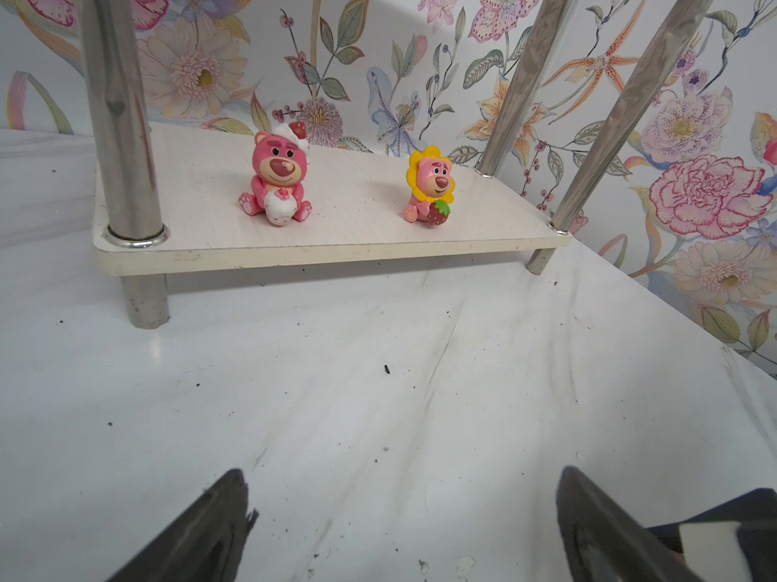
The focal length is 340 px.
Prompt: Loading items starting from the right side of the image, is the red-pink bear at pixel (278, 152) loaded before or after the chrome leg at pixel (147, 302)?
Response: before

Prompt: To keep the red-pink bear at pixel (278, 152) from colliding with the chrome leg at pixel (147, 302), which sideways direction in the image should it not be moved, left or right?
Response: left

